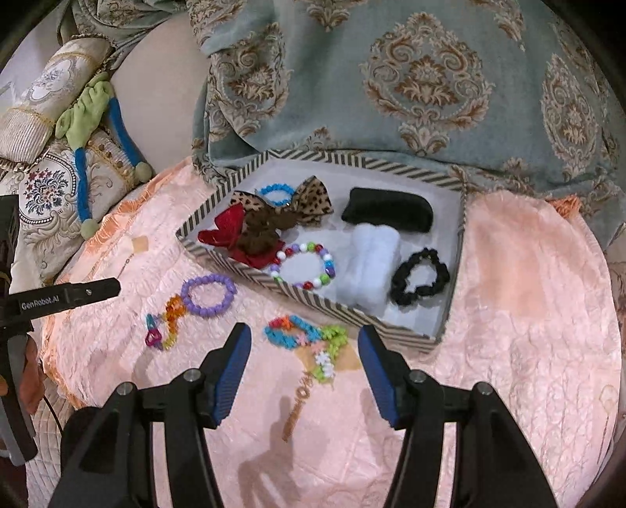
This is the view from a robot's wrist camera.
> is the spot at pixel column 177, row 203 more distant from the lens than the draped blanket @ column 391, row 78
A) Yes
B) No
A) Yes
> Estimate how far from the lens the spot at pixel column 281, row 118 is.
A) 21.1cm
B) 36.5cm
B) 36.5cm
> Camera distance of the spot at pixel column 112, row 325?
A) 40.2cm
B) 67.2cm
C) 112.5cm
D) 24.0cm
D) 24.0cm
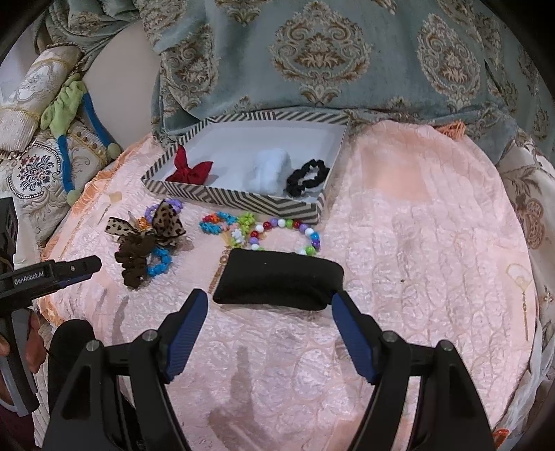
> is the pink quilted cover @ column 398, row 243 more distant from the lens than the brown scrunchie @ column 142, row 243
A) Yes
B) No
B) No
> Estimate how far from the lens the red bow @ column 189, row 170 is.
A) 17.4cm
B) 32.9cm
B) 32.9cm
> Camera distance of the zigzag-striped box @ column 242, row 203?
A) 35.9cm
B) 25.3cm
B) 25.3cm
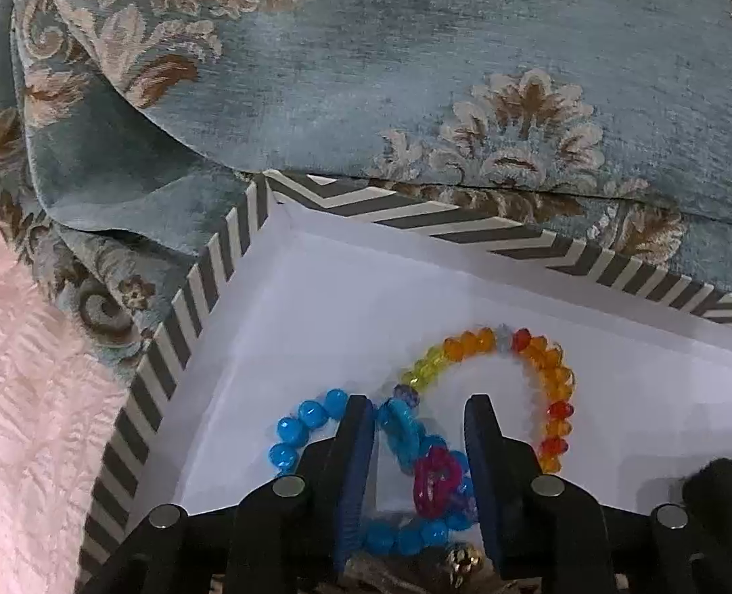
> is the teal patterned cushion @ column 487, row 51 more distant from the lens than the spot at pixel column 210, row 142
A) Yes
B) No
B) No
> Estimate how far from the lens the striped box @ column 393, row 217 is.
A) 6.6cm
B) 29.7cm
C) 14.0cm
C) 14.0cm
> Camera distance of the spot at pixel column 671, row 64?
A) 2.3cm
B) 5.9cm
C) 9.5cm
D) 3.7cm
C) 9.5cm
